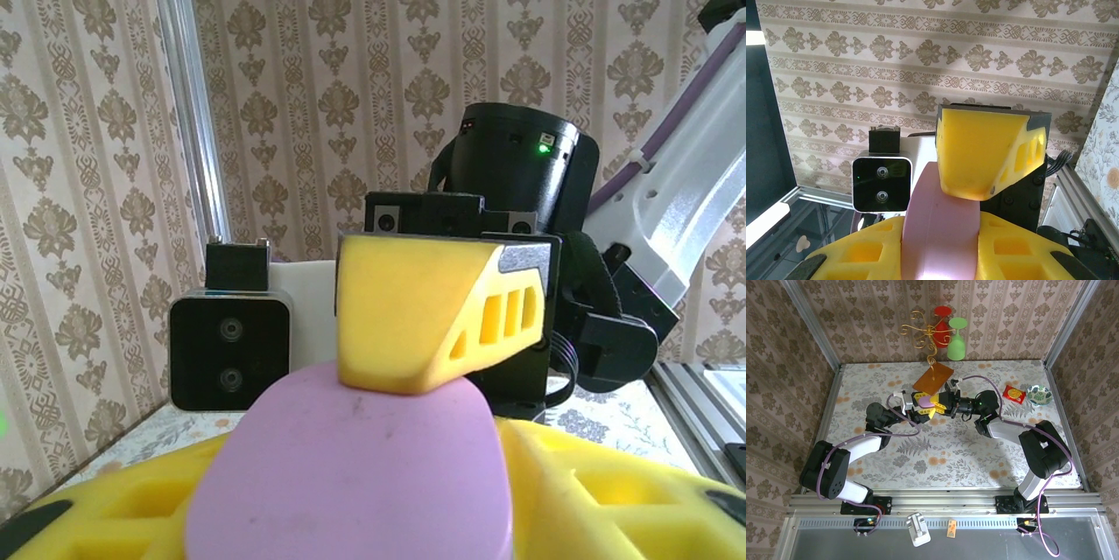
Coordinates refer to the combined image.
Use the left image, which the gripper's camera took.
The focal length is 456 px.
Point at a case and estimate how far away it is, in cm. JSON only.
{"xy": [350, 467], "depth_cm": 5.8}
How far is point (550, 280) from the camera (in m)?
0.129
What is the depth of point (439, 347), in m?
0.075
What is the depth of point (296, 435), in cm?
6.4
